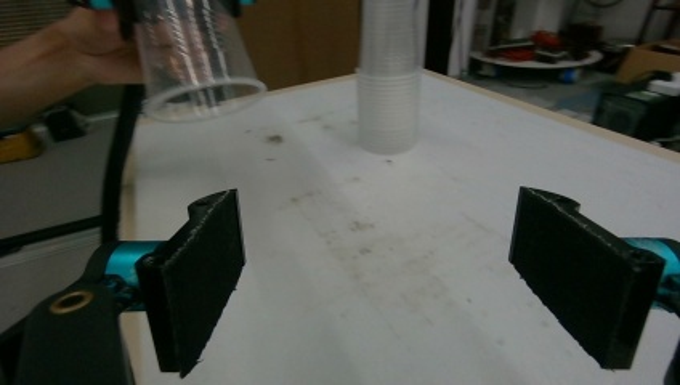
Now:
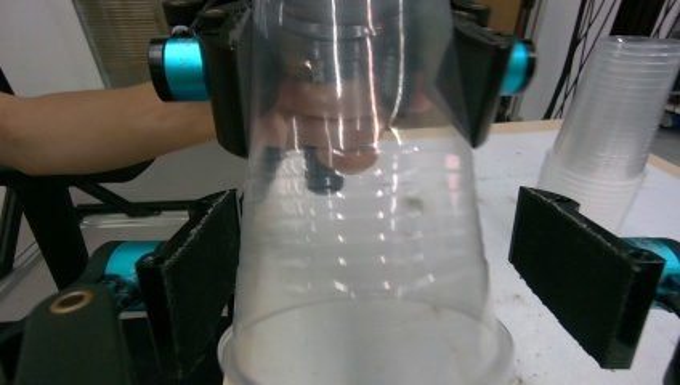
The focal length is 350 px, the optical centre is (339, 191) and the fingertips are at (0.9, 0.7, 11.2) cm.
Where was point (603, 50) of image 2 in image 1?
out of view
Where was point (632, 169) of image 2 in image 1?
[410, 66]
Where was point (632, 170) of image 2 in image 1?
[410, 67]
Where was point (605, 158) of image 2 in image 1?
[391, 60]
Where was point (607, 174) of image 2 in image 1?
[395, 72]
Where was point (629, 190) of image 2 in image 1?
[412, 81]
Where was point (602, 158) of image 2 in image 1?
[389, 61]
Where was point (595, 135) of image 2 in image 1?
[381, 45]
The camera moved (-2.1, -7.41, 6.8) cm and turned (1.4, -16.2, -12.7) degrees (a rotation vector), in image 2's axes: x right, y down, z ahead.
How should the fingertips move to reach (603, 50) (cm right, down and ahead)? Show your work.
Same point in image 1: out of view, so can't triangulate
Depth by eye ≈ 24.5 cm
Right of the camera ≈ 18.7 cm
Down from the camera ≈ -10.0 cm
Offset = (right, down, depth) − fingertips = (18.7, -10.0, 24.5) − (0.9, 0.7, 11.2) = (17.8, -10.7, 13.3) cm
Between the fingers? no
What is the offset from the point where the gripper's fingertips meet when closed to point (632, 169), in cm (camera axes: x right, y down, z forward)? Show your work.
Same point in image 1: (410, 66)
Lens distortion: small
Without the rotation = (410, 66) rotated by (-1.4, 16.2, 12.7) degrees = (550, 94)
Disparity in x = 550 − 632 = -82 px
Pixels from centre = 550 − 339 = 211 px
Depth = (focal length × move right − pixels from centre × move ahead) ÷ disparity = (350 × (-2.1) − 211 × 6.8) ÷ (-82) = (-735 − 1434.8) ÷ (-82) = -2169.8 ÷ (-82) = 26.5 cm
Right of the camera ≈ 22.5 cm
Down from the camera ≈ -1.7 cm
Offset = (right, down, depth) − fingertips = (22.5, -1.7, 26.5) − (0.9, 0.7, 11.2) = (21.6, -2.4, 15.3) cm
Between the fingers? no
